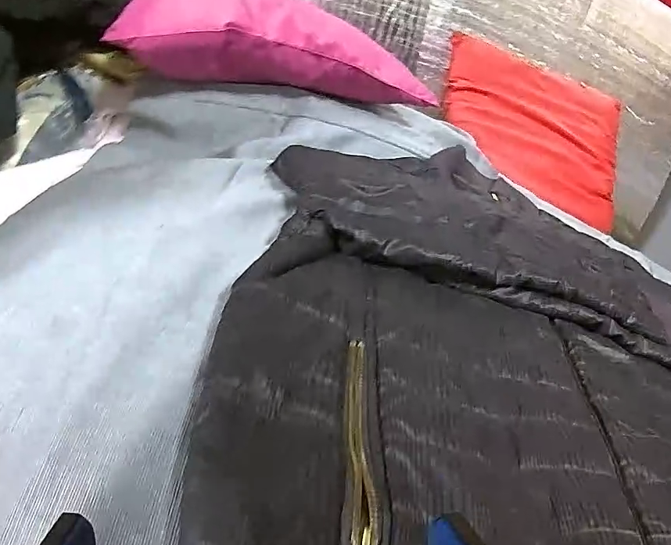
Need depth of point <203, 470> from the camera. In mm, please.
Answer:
170 millimetres.
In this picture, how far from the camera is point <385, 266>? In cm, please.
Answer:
35.6 centimetres.
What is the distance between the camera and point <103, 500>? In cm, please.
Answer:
16.5 centimetres.
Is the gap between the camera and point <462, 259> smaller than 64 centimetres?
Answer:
Yes.
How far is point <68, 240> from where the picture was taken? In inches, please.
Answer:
12.9 inches.
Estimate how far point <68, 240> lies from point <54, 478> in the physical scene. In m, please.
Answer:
0.215 metres.
